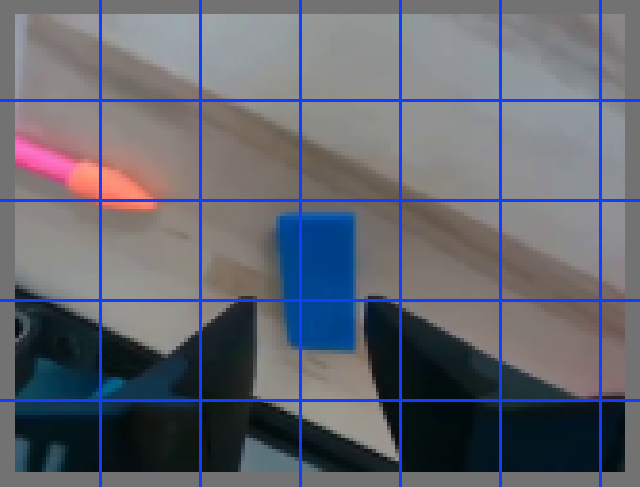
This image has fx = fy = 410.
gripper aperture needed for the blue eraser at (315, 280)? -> For the blue eraser at (315, 280), the width is 2.2 cm.
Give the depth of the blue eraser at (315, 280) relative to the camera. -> Looking through the camera, the blue eraser at (315, 280) is about 12.2 cm away.
